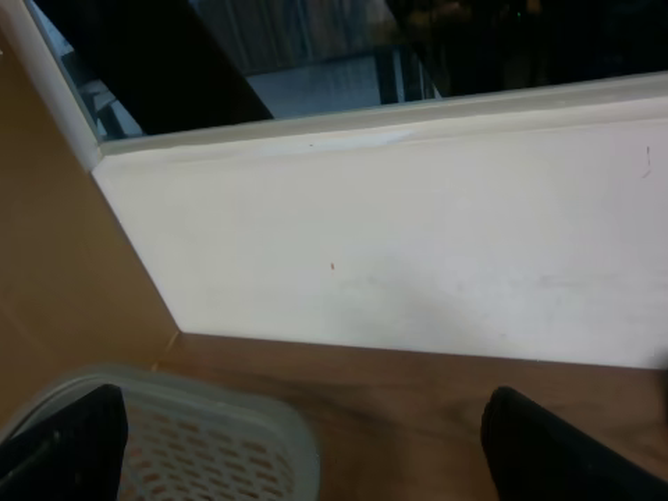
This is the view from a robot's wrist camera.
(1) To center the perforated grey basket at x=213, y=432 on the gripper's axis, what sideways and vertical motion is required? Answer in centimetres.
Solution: left 7.6 / down 24.3
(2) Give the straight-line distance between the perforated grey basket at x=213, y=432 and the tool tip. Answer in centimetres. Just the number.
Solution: 33.2
